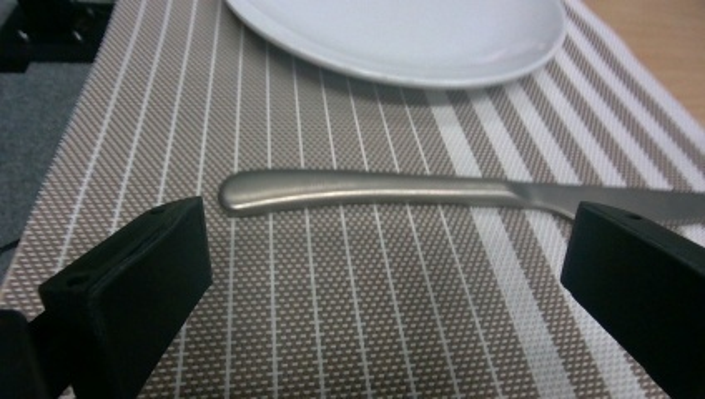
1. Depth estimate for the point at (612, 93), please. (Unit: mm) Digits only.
199
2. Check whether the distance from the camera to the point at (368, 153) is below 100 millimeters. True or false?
false
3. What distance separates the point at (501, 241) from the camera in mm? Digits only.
134
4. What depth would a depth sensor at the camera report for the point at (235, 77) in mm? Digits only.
169
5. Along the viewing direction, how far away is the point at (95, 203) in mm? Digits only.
123
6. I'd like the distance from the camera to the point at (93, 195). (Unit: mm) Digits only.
125
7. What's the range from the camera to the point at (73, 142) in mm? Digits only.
137
